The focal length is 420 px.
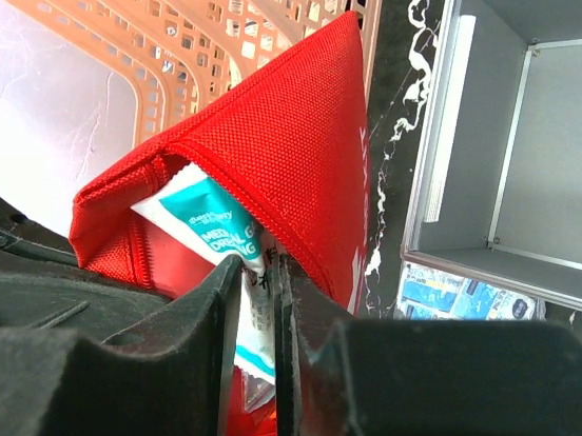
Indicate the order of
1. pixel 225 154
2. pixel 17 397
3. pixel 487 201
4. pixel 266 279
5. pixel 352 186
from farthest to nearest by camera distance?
pixel 487 201 → pixel 352 186 → pixel 266 279 → pixel 225 154 → pixel 17 397

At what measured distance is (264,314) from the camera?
14.9 centimetres

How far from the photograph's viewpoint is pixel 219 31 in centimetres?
36.7

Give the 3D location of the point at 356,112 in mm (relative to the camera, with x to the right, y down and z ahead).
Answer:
(27, -44, 171)

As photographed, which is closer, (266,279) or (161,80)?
(266,279)

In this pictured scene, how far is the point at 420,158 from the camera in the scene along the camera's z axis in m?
0.231

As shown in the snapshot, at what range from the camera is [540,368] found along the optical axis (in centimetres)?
3.3

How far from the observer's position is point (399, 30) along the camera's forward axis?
37.8 centimetres

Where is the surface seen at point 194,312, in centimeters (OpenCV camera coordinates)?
(-2.1, 2.0, 8.8)

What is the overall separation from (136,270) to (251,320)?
2.00 inches

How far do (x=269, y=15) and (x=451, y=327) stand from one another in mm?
314

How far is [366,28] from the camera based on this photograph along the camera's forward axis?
1.264ft

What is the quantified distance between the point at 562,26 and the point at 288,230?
0.823 feet

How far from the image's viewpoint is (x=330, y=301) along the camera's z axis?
9.7 cm

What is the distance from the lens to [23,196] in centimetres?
54.2

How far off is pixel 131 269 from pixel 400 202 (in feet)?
0.875

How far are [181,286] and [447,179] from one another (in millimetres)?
157

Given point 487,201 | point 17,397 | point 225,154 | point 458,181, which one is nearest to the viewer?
point 17,397

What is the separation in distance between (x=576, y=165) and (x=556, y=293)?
135 mm

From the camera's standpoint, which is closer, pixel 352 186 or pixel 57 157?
pixel 352 186

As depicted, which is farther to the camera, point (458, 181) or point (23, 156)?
point (23, 156)

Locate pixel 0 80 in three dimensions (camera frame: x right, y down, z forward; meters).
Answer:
(-0.360, -0.171, 0.497)

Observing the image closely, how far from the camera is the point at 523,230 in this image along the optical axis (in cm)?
29.9
